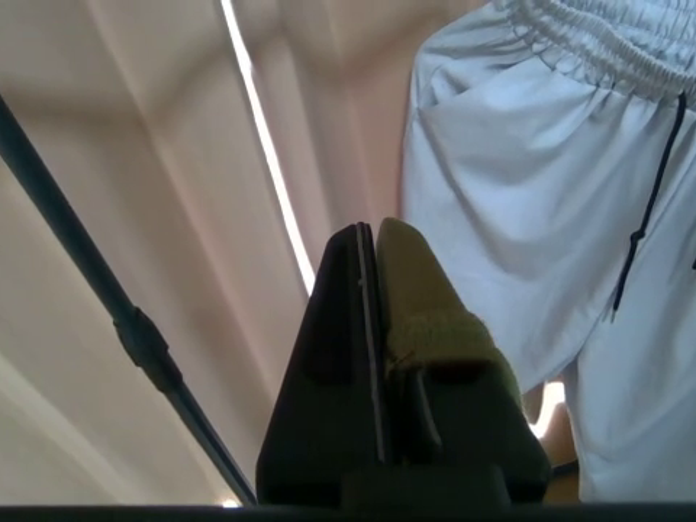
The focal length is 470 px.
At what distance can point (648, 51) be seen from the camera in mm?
355

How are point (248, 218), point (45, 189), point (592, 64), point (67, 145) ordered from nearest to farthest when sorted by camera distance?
1. point (45, 189)
2. point (592, 64)
3. point (67, 145)
4. point (248, 218)

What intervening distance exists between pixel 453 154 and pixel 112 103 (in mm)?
348

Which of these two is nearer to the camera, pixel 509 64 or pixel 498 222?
pixel 509 64

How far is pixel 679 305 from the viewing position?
46.4cm

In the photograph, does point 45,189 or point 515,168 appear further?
point 515,168

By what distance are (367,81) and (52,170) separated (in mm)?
337

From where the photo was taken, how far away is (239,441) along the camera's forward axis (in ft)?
2.91

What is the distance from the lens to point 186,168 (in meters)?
0.54

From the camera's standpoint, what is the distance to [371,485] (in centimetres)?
6.1

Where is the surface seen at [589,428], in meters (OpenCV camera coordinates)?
(0.321, 0.225, 0.646)

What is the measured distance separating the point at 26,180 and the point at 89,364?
0.47 meters

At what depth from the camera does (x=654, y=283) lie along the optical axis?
461mm

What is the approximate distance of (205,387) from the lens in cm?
75.5

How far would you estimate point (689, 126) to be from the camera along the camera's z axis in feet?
1.19

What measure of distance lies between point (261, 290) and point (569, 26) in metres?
0.47

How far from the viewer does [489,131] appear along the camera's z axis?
1.453 feet

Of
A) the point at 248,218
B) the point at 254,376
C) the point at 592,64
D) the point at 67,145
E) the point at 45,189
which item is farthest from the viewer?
the point at 254,376

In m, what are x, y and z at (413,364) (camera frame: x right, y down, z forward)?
(0.011, 0.018, 0.082)

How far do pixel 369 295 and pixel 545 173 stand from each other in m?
0.41

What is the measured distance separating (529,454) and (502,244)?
1.652 ft

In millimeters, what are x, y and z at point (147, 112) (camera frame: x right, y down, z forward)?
(-215, -158, 499)

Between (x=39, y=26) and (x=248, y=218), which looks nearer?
(x=39, y=26)
